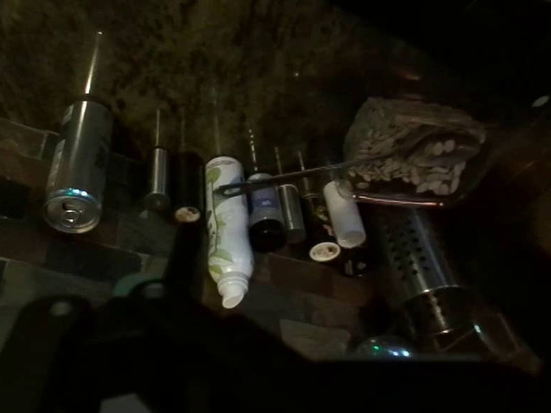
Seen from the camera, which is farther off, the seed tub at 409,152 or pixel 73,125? The seed tub at 409,152, by depth.
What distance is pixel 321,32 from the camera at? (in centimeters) The camera is 55.4 centimeters from pixel 321,32.
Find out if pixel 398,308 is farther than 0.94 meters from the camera No.
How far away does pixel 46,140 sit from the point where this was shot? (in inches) Estimated at 23.8 inches.
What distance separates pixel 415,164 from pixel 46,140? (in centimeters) About 44.8 centimeters.
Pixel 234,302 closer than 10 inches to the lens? No.
